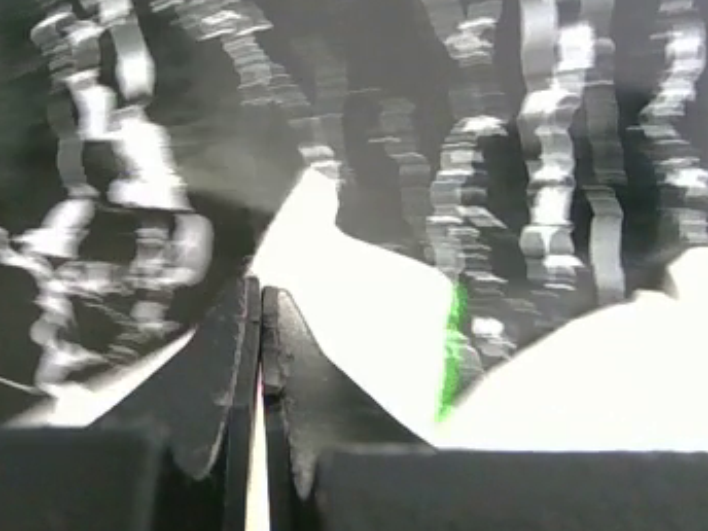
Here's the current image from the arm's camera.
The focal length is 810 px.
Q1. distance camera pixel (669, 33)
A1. Approximately 400 millimetres.

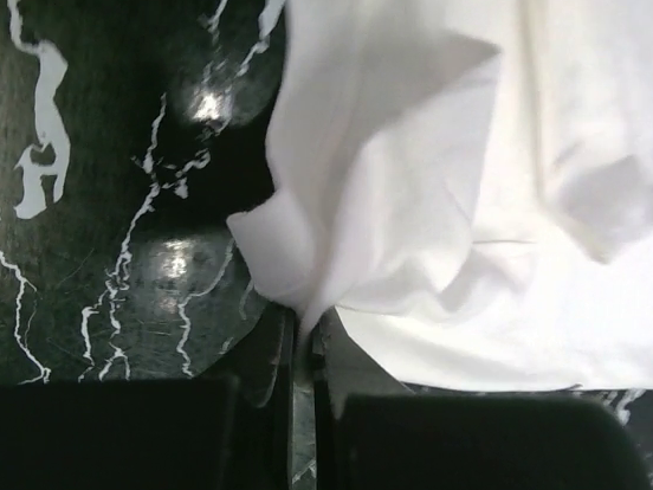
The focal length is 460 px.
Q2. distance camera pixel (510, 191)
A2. Approximately 217 millimetres.

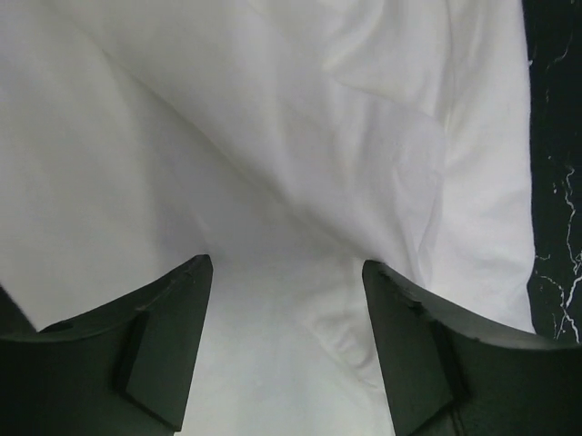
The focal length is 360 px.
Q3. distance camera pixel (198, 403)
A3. Approximately 178 millimetres.

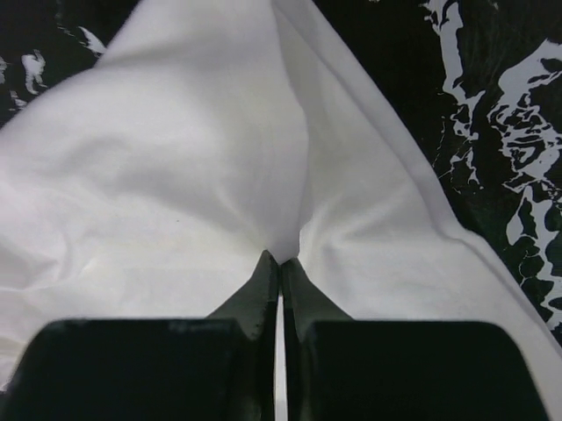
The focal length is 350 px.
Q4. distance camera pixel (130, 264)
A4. Approximately 222 millimetres.

